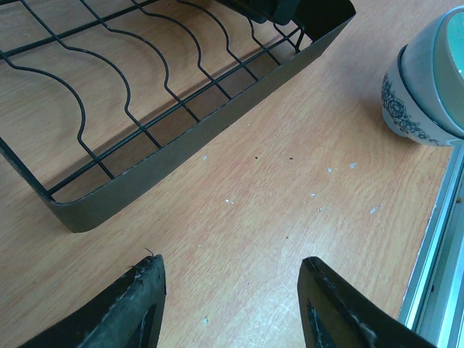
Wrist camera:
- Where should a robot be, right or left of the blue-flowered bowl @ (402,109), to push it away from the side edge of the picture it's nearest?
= right
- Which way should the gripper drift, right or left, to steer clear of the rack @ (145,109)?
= right
